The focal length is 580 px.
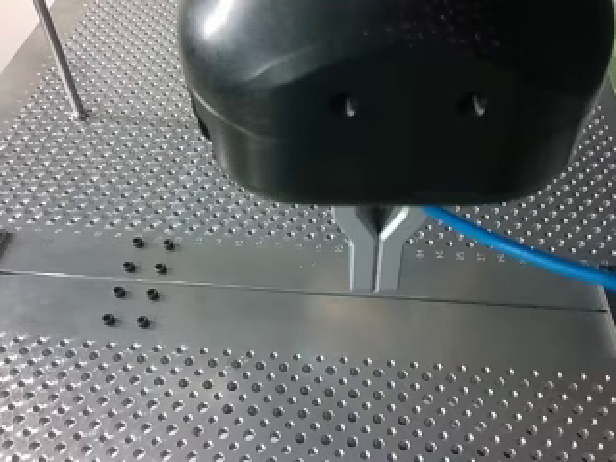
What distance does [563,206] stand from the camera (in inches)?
24.04

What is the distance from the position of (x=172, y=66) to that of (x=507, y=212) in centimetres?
47.3

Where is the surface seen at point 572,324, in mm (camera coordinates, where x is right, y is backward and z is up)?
(237, -513, -84)

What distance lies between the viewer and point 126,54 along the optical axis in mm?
810

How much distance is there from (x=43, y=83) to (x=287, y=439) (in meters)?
0.568

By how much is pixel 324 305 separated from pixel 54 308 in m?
0.240

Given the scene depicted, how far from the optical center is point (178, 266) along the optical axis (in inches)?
22.18

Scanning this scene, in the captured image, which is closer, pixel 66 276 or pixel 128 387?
pixel 128 387

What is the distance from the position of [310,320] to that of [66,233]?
26.4cm

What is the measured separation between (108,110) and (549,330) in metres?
0.556

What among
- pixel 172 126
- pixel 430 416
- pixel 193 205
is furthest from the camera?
pixel 172 126

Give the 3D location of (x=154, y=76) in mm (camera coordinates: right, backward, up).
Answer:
(-198, -777, 201)

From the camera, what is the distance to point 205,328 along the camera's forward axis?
1.693ft

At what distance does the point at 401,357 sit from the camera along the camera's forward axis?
49.3 cm

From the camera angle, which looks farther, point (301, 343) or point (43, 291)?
point (43, 291)

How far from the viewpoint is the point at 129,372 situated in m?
0.488

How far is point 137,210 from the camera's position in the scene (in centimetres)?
61.4

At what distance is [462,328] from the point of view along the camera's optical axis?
0.512 m

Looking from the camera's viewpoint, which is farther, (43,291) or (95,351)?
(43,291)

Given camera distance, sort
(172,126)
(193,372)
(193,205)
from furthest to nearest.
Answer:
(172,126)
(193,205)
(193,372)

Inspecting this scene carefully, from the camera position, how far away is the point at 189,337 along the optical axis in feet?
1.673

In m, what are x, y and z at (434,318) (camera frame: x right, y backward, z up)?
(0.113, -0.519, -0.079)

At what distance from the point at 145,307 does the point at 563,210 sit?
0.431m
